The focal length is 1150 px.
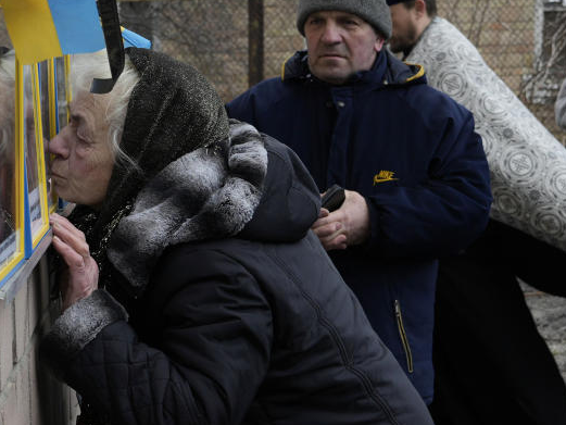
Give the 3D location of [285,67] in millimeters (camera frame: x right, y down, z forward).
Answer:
(7, -495, 3925)

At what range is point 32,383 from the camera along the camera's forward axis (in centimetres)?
211

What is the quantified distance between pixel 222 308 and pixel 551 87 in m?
7.44

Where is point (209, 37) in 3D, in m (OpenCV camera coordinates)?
(-0.54, -1.27, 8.32)

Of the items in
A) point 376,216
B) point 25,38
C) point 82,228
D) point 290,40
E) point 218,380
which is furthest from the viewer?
point 290,40

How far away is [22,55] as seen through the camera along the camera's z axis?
4.95 feet

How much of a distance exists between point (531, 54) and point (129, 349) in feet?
24.4

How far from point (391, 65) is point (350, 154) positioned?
0.35m

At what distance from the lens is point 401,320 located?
3614mm

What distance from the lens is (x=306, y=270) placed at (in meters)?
2.24

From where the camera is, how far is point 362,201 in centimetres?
356

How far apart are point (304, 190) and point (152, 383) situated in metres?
0.51

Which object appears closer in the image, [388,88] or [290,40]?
[388,88]

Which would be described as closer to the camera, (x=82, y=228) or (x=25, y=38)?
(x=25, y=38)

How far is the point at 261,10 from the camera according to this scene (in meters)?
7.89

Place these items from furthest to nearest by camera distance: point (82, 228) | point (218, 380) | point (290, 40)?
point (290, 40) → point (82, 228) → point (218, 380)

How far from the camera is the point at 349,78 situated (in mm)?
3749

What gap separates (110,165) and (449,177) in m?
1.73

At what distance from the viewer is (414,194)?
12.0 ft

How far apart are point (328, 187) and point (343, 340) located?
1525mm

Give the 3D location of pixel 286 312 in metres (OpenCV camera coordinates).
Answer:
(0.01, 0.19, 2.15)

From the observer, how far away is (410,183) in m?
3.71

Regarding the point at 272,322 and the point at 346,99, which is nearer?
the point at 272,322
